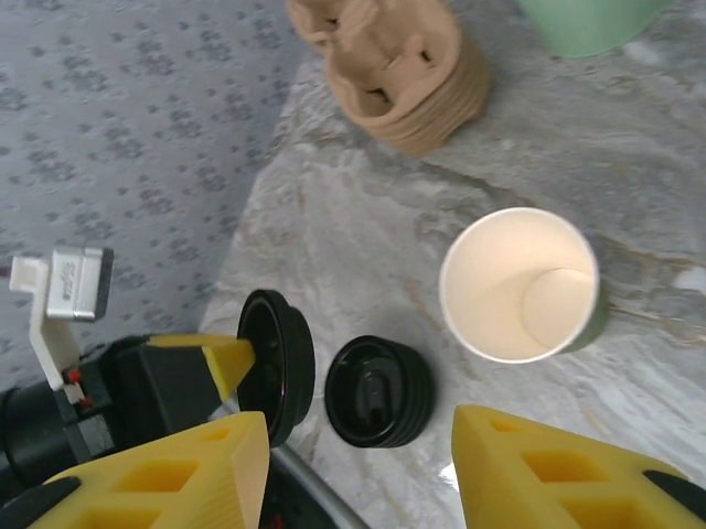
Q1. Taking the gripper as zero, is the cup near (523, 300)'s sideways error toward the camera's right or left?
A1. Right.

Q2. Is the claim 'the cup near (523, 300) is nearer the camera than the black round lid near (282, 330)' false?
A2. Yes.

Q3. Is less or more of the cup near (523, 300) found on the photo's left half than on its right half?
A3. Less.

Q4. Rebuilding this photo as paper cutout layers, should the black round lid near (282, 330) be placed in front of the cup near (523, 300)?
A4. Yes.

